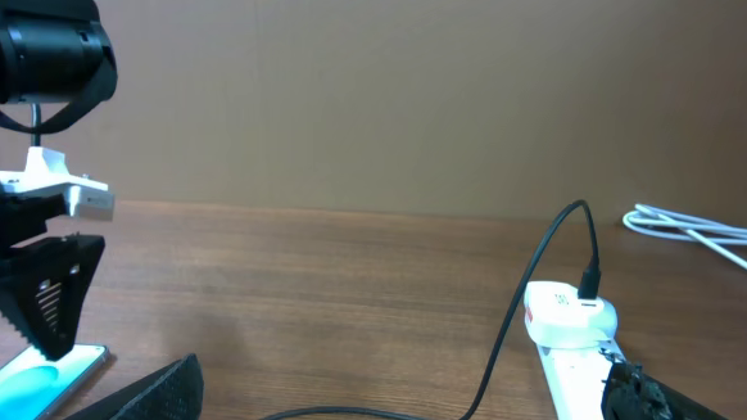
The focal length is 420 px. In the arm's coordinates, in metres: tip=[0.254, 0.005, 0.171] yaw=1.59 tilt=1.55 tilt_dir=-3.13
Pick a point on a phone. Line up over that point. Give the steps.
Phone: pixel (39, 382)
Spot straight below the gripper: below the picture
Error right in the picture ≈ -0.270 m
Error up in the picture ≈ 0.160 m
Picture right, in the arm's axes = (cos(yaw), sin(yaw)) = (cos(1.59), sin(1.59)) = (-0.019, 1.000)
Picture up, in the arm's axes = (-sin(yaw), cos(yaw)) = (-1.000, -0.019)
Move = error right · picture right + error up · picture up = -0.270 · (-0.019, 1.000) + 0.160 · (-1.000, -0.019) = (-0.155, -0.273) m
New position = tip + move = (0.254, 0.005) + (-0.155, -0.273) = (0.099, -0.268) m
Distance to move = √((-0.155)² + (-0.273)²) = 0.314 m
Already lined up (within 0.02 m)? 0.314 ≥ 0.02, so no
